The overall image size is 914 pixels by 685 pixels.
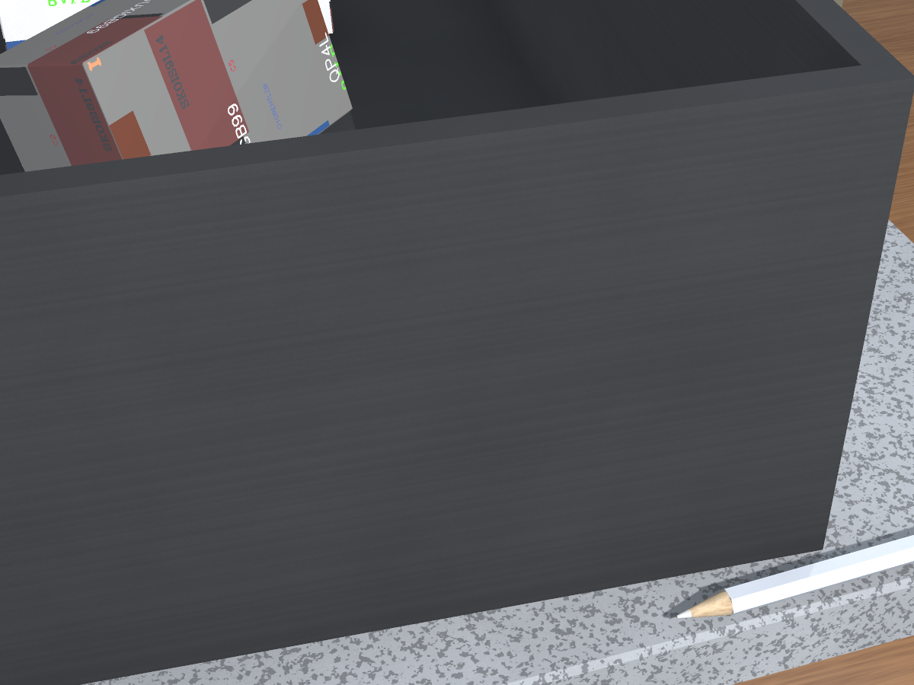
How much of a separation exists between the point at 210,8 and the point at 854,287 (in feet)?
0.901

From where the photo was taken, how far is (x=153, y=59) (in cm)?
49.3

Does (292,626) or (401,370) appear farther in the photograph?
(292,626)

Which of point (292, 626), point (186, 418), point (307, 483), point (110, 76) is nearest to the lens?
point (186, 418)

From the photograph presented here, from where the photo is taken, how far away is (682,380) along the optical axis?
0.378 meters

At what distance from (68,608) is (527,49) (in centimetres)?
42.2

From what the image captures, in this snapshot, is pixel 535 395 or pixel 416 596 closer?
pixel 535 395

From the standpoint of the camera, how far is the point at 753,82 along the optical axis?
1.092 feet

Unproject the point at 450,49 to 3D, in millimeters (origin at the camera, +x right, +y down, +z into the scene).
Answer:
(-4, -161, 733)

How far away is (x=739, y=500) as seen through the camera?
0.414 metres

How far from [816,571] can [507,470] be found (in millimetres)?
109

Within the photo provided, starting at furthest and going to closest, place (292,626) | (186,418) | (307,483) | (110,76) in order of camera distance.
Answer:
(110,76), (292,626), (307,483), (186,418)

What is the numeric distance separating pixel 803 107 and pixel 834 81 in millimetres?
10

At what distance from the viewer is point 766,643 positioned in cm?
42.1

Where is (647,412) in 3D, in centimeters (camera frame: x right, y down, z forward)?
(5.5, 2.0, 38.3)

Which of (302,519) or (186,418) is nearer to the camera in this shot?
(186,418)

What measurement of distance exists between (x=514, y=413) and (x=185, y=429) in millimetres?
90

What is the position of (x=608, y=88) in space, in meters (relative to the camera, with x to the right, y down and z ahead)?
(0.064, -0.108, 0.566)

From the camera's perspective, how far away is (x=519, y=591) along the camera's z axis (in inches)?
16.46

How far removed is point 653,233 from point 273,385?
0.107 metres

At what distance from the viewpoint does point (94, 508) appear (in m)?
0.362

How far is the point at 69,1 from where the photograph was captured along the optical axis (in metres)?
0.684

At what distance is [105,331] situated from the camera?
1.076ft
